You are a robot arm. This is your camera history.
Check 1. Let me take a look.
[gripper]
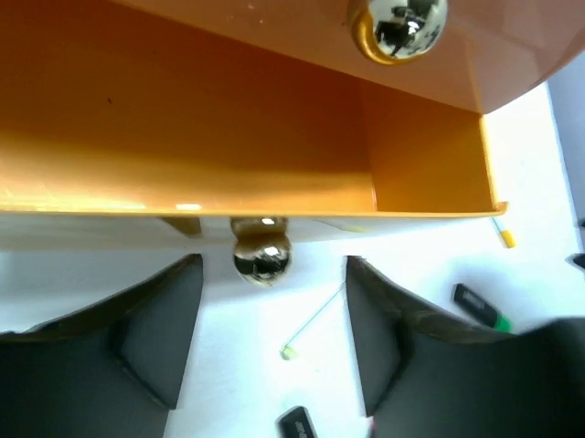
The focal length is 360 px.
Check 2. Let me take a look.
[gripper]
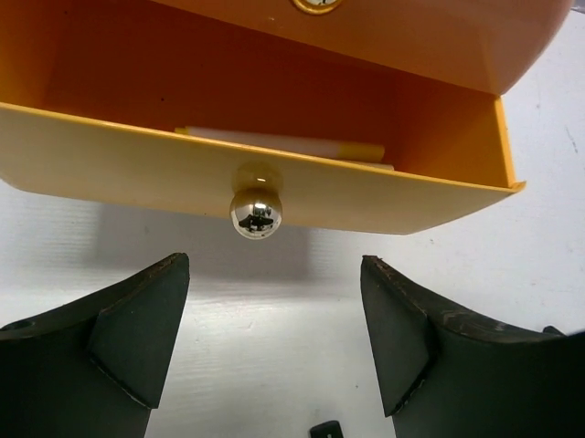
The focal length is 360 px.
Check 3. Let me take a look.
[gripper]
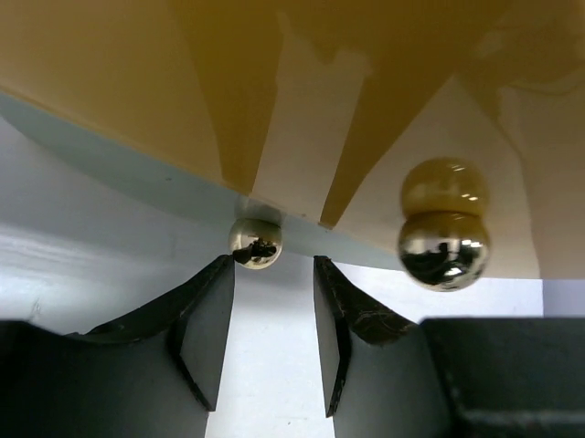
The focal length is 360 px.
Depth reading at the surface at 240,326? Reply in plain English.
Looks like 21.4 centimetres.
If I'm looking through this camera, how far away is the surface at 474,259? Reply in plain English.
8.7 centimetres or so.
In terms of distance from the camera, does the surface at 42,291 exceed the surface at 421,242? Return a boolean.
True
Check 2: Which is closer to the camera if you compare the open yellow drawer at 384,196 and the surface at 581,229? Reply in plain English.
The open yellow drawer at 384,196, I think.
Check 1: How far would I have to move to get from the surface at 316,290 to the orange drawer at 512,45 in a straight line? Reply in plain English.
About 23.9 centimetres apart.
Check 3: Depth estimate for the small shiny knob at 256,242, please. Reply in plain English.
About 15.0 centimetres.
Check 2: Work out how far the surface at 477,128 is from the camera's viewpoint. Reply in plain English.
Maybe 17.6 centimetres.
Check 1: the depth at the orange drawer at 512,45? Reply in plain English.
Roughly 11.1 centimetres.
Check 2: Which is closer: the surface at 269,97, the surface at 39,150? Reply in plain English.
I'd say the surface at 39,150.
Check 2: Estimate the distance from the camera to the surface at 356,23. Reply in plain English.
The camera is 12.6 centimetres from the surface at 356,23.
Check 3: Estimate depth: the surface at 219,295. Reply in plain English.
I'd estimate 11.8 centimetres.
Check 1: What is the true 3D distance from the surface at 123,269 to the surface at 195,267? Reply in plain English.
About 12.3 centimetres, straight-line.
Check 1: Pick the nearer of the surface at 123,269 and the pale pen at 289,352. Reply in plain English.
That's the surface at 123,269.
